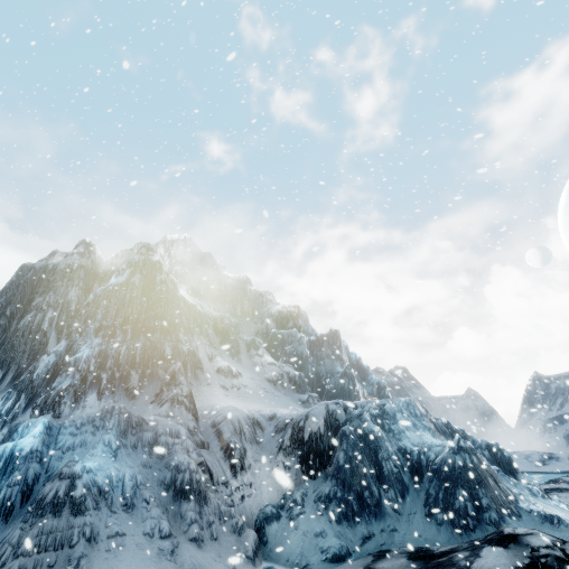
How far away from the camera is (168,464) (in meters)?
11.3

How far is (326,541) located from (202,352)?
708 inches

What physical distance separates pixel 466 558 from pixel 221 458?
8636mm

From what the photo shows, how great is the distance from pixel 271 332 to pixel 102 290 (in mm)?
16680

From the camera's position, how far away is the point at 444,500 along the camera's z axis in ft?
38.1

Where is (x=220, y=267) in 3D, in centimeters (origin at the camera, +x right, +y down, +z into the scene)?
(-856, -206, 4683)

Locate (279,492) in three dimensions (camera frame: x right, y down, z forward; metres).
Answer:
(-0.21, 7.80, 13.05)

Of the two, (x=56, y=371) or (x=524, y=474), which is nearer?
(x=56, y=371)

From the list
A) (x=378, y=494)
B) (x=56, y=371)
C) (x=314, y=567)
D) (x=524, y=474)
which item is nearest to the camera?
(x=314, y=567)

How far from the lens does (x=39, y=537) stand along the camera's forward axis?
305 inches

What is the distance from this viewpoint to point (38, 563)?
24.2 ft

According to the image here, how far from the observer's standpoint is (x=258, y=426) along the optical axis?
17.1 m

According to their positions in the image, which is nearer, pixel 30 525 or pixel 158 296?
pixel 30 525

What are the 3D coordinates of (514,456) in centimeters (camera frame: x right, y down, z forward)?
(3476, 2633, 5483)

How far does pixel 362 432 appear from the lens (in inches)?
561

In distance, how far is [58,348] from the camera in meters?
21.9

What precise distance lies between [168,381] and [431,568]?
13284 mm

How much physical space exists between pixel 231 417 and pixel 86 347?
11.3 meters

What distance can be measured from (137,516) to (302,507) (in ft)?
18.4

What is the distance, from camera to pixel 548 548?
7.49 m

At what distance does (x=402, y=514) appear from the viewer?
38.5 ft

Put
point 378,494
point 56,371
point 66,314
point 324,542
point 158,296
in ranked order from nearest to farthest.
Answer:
point 324,542 → point 378,494 → point 56,371 → point 158,296 → point 66,314

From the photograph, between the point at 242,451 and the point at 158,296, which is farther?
the point at 158,296
